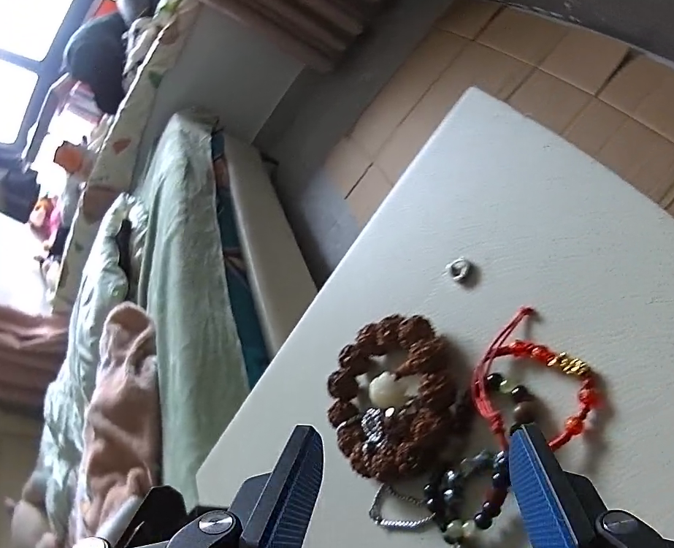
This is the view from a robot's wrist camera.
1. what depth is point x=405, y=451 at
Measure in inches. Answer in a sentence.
The distance from the camera to point x=405, y=451 is 8 in.
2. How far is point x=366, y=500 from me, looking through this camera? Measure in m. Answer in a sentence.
The z-distance from the camera to point x=366, y=500 is 0.23 m.
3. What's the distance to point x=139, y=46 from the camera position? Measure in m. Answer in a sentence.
Point x=139, y=46 appears at a camera distance of 1.46 m.
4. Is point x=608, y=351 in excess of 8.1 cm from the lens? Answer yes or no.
yes
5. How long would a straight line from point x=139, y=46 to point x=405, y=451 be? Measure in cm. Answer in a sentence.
In the real scene, point x=139, y=46 and point x=405, y=451 are separated by 179 cm, point to point.
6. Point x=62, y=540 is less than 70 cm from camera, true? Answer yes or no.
no
